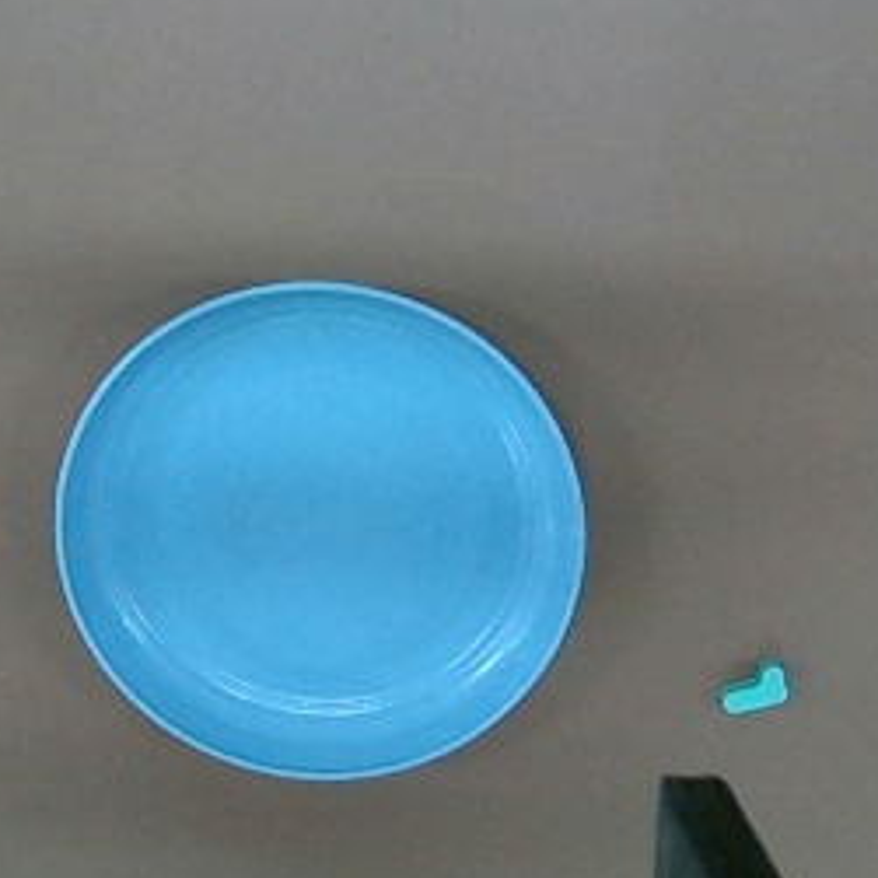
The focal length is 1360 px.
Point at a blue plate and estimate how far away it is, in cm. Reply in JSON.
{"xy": [316, 491], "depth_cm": 52.0}
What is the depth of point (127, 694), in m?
0.518
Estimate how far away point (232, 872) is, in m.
0.562
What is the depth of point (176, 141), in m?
0.500
